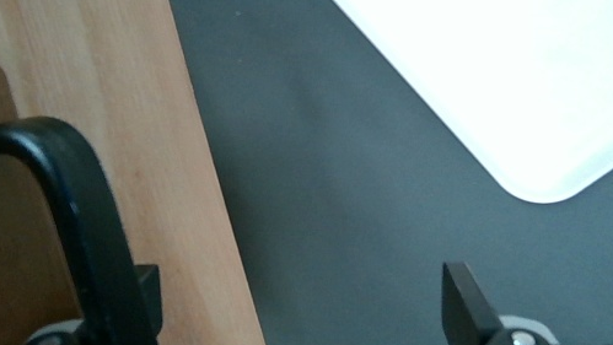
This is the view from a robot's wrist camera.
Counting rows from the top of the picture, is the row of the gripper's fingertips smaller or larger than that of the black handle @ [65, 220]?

larger

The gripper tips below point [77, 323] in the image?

no

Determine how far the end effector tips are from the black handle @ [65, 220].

7.7 centimeters

